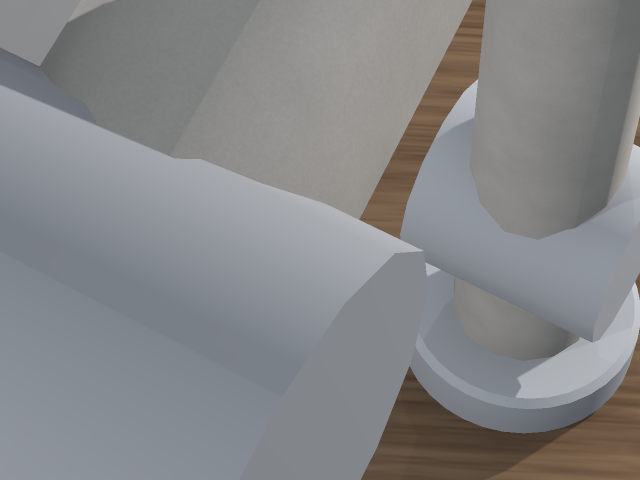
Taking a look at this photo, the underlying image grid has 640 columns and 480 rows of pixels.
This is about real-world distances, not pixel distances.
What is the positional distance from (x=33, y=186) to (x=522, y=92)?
0.485m

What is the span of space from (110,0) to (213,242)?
0.231 feet

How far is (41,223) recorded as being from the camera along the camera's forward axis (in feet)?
1.126

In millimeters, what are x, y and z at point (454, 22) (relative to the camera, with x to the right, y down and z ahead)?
(29, -47, 415)

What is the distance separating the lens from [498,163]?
2.849 feet

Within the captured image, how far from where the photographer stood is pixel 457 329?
39.80 inches

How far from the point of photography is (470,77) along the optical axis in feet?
3.768

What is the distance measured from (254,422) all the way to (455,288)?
0.690 m

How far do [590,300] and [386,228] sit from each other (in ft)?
0.687

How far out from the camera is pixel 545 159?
0.844 meters

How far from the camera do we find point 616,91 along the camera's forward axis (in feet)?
2.646

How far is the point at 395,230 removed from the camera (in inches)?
42.80

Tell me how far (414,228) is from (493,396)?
4.48 inches

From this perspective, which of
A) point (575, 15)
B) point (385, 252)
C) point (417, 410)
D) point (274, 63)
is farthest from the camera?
point (417, 410)

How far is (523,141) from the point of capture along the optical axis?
2.754ft

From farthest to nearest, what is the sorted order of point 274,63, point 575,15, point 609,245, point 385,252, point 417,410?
1. point 417,410
2. point 609,245
3. point 575,15
4. point 274,63
5. point 385,252

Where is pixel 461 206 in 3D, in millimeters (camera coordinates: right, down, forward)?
(68, -16, 913)

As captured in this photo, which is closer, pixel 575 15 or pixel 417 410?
pixel 575 15

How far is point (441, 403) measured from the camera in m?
1.020

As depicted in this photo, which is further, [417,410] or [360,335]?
[417,410]

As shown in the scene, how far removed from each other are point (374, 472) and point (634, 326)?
0.521 ft

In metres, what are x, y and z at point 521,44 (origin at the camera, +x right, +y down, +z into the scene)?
(0.083, -0.081, 0.785)
